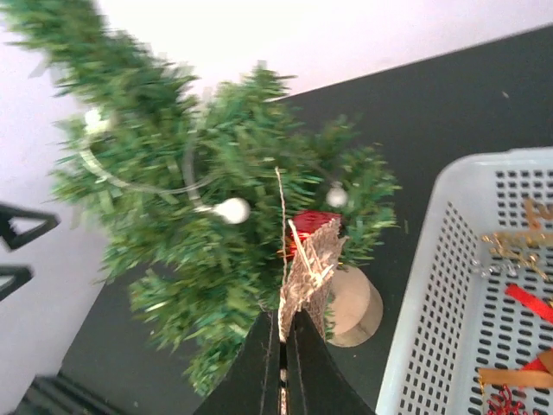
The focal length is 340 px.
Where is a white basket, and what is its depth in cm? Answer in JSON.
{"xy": [460, 326], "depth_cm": 34.9}
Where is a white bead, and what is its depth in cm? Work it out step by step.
Location: (233, 209)
Edge pixels: (212, 210), (249, 210)
Apparent span = 249 - 212 = 37 px
Actual span: about 2.1 cm
Depth = focal length * actual span / apparent span = 340 * 2.1 / 37 = 19.3 cm
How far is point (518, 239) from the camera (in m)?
0.365
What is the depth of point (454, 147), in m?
0.490
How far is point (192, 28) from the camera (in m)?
0.736
